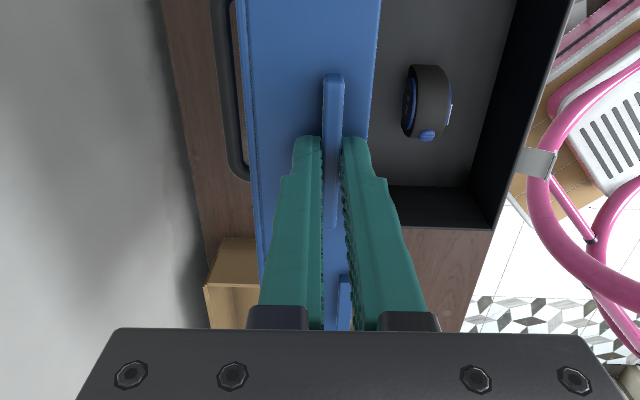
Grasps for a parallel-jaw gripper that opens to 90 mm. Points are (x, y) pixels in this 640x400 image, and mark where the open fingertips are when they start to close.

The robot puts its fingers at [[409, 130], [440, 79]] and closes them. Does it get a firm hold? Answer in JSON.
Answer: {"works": false, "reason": "too_narrow"}

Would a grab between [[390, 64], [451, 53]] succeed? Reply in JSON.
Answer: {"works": false, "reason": "misses"}

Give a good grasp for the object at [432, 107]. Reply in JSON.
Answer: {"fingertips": [[395, 103], [455, 105]]}

